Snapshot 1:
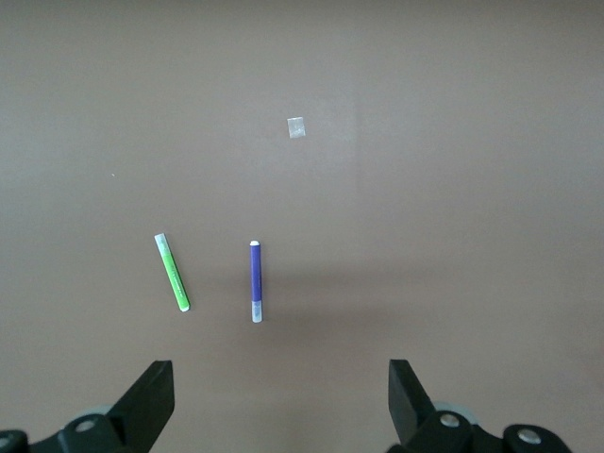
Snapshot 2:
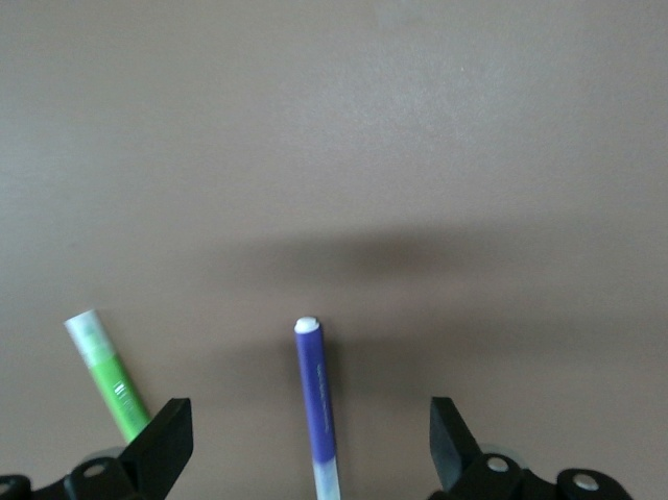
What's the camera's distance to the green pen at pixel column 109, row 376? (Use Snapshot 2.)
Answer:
10.7 inches.
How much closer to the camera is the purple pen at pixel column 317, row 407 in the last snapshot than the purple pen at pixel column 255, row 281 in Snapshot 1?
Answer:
13.1 inches.
